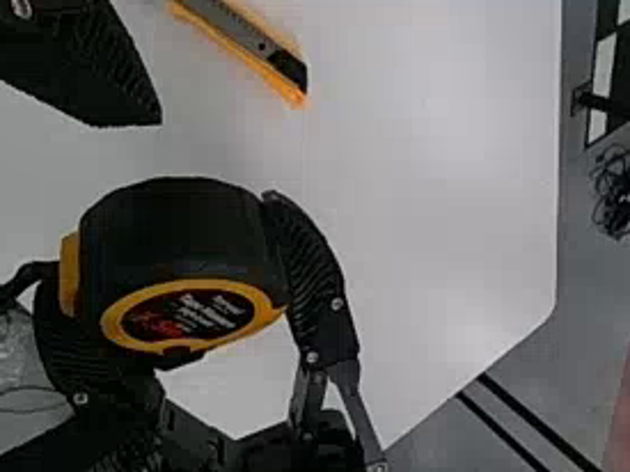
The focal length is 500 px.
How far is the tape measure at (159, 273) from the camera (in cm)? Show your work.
True size ≈ 6.9 cm
Edge pixels: (59, 307), (266, 238)
Size in pixels = √((266 - 59)² + (307 - 238)²) = 218 px
Distance from the camera = focal length × true size / size in pixels = 500 × 6.9 / 218 = 15.8 cm
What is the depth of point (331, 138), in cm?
45.8
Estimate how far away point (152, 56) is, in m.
0.34
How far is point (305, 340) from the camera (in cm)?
20.0
